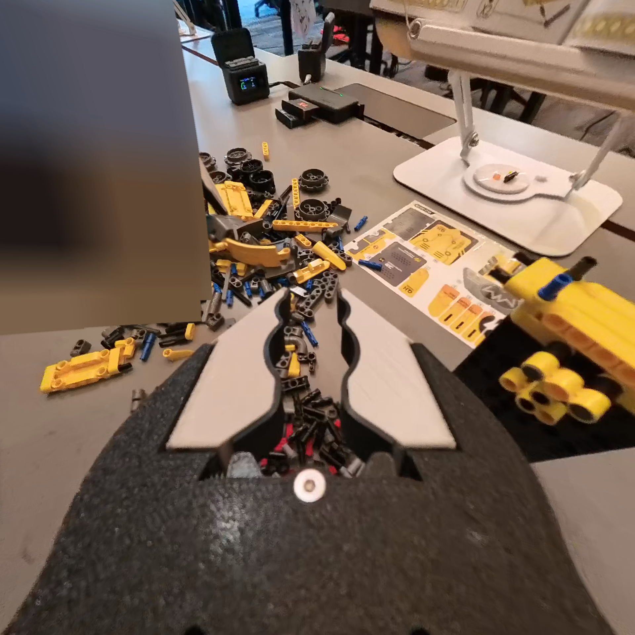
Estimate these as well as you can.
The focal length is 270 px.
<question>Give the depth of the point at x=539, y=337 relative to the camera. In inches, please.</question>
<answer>4.0 in</answer>
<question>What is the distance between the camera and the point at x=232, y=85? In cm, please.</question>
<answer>49.1 cm</answer>
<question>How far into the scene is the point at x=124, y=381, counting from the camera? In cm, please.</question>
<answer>21.3 cm</answer>
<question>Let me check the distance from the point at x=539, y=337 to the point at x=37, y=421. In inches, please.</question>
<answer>12.5 in</answer>
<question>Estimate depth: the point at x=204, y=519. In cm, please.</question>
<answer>4.7 cm</answer>
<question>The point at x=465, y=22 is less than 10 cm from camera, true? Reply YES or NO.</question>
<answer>NO</answer>
